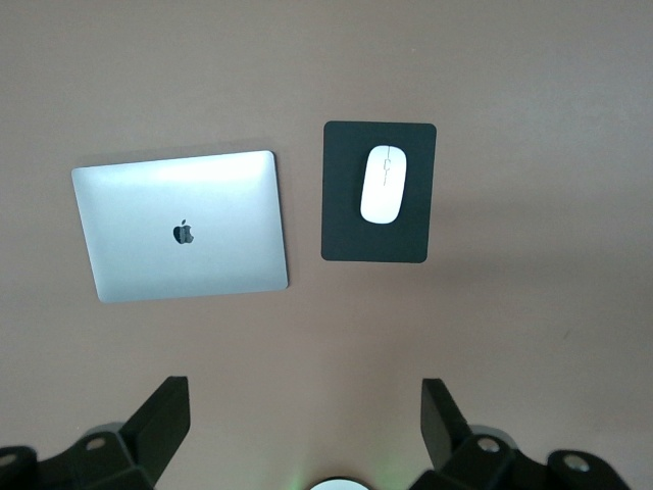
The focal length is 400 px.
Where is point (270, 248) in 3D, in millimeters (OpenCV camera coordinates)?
(-90, -1, 605)

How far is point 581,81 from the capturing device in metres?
0.563

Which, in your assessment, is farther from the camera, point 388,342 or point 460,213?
point 388,342

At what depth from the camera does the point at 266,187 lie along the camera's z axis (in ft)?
1.918

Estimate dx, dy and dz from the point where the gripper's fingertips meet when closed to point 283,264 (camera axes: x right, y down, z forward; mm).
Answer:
(-61, -38, 447)

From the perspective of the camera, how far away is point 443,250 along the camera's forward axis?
615 mm

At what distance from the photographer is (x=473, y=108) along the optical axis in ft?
1.874

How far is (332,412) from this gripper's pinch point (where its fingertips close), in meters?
0.555

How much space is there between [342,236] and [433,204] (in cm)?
14.6

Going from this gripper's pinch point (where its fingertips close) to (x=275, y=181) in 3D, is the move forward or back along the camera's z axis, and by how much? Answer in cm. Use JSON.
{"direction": "forward", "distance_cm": 41.9}

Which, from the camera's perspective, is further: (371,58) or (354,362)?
(354,362)

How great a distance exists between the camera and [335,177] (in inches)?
23.33

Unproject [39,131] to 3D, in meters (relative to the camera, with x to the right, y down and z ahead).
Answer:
(-0.430, -0.175, 0.580)

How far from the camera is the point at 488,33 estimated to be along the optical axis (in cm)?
55.1

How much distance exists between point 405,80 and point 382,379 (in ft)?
1.542

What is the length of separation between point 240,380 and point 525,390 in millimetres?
483

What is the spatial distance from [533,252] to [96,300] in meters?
0.699

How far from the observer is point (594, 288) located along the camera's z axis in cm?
62.6

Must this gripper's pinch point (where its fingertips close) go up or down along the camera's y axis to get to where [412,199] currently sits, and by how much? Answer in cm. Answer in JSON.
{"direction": "up", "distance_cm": 13.8}

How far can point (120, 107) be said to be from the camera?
22.57 inches

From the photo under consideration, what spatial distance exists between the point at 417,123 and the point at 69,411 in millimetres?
748

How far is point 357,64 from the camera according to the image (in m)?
0.560

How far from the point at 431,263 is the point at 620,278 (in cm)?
30.5

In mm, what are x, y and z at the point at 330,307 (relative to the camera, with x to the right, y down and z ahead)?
(0, 93, 636)
